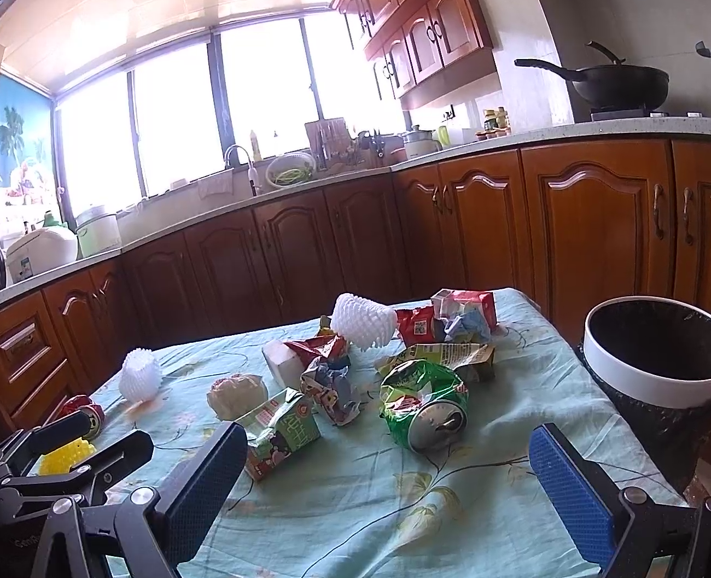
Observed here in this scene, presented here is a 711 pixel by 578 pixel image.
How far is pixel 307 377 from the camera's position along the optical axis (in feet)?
1.014

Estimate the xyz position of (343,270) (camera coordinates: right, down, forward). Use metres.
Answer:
(-0.059, -0.094, 1.700)

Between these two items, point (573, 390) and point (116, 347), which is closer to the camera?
point (573, 390)

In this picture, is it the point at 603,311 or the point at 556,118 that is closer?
the point at 603,311

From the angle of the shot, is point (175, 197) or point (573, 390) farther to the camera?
point (175, 197)

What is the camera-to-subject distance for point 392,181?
166.7 centimetres

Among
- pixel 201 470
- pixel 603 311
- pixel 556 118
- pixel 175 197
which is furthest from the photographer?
pixel 175 197

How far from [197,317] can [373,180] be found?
1103mm

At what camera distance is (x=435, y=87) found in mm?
1706

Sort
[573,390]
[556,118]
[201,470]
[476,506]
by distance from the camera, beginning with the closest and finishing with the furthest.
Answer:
[201,470], [476,506], [573,390], [556,118]

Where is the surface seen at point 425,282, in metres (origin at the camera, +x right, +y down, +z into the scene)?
(0.346, -0.035, 1.657)

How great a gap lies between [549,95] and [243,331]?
168.5 centimetres

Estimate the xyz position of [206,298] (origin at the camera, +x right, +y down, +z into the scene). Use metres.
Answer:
(-0.729, 0.031, 1.536)

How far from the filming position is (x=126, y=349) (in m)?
1.208

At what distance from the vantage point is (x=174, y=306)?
4.896 feet

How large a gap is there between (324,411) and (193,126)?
2.354m

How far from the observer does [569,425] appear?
8.48 inches

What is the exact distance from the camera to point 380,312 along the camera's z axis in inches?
14.86

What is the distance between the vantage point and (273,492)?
23.5 cm

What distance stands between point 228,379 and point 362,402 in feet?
0.475

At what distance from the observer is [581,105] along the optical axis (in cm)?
82.8

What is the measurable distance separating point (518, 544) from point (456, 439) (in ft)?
0.349

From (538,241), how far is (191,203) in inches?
74.79
